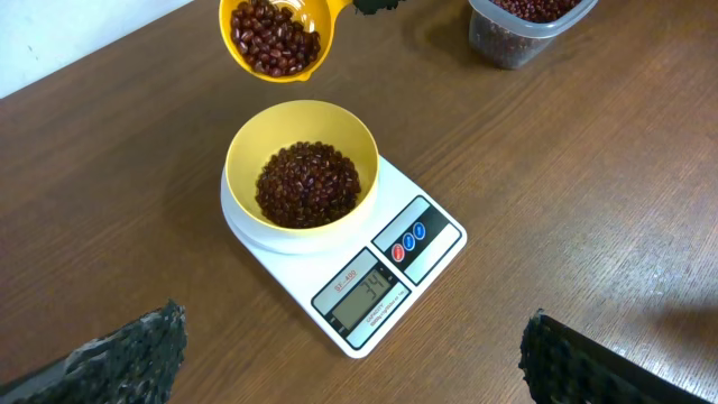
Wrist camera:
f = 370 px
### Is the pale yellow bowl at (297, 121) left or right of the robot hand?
Left

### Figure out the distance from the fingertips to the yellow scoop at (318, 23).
Roughly 18.5 cm

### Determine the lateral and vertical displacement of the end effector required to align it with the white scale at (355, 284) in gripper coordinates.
Left 0.3 cm, down 12.6 cm

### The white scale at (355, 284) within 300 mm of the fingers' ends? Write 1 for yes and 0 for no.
1

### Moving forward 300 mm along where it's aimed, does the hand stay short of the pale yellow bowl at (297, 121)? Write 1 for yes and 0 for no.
0

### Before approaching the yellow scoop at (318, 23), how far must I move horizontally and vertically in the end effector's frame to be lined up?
Left 2.4 cm, up 7.3 cm

